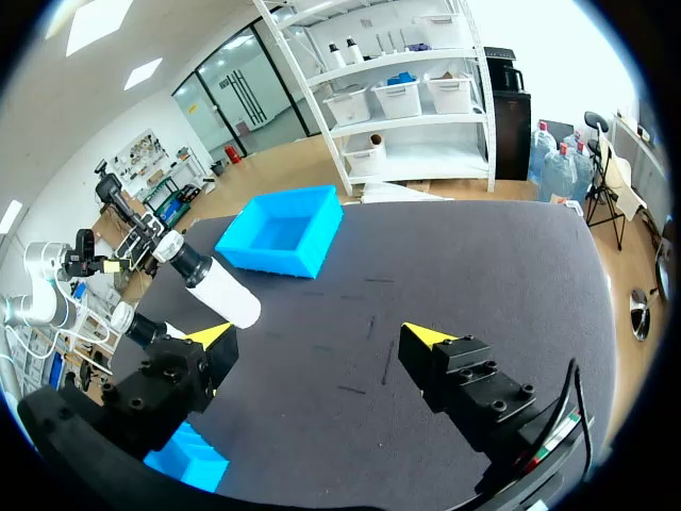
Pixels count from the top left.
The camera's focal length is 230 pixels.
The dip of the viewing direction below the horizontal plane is 46 deg.
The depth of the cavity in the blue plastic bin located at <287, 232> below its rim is 7cm.
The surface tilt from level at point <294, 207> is 83 deg.
